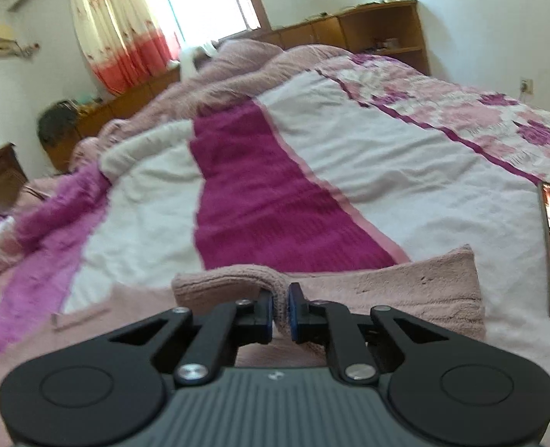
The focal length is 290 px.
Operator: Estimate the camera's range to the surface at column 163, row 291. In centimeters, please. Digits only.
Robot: 31.6
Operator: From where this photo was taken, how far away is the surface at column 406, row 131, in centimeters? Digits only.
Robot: 40.1
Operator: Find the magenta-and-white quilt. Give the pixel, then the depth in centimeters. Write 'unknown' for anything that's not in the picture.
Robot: column 273, row 198, 38.3 cm
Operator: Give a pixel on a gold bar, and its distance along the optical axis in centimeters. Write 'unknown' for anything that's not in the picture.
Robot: unknown
